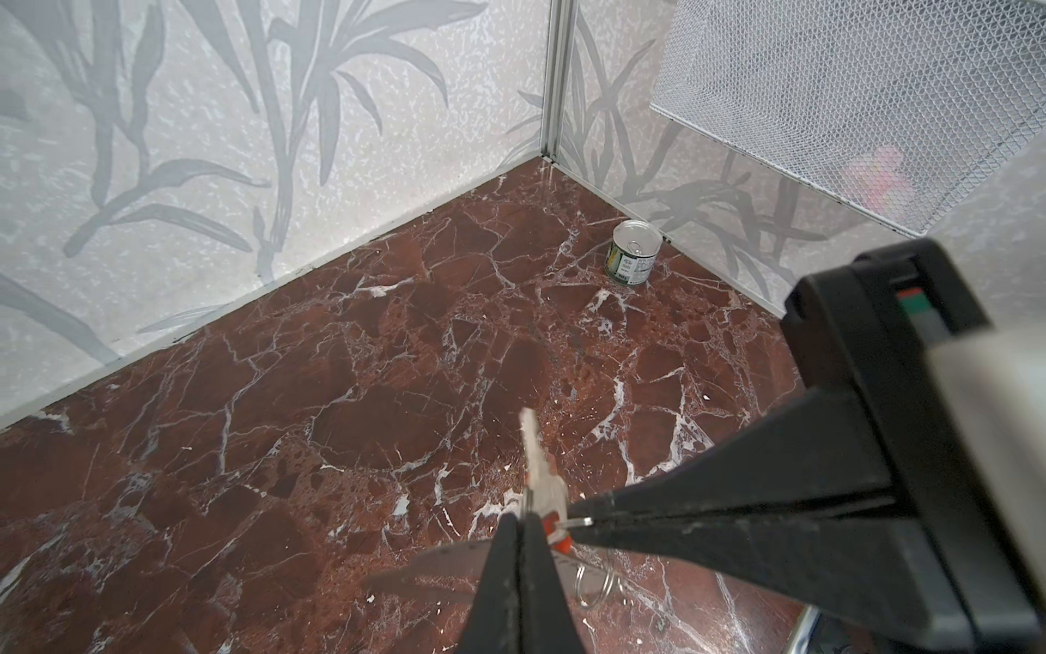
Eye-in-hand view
4 cm: is the tin can wider than that?
Yes.
What is the maximum extent of the tin can in centimetres? Leave out the unit.
9.6
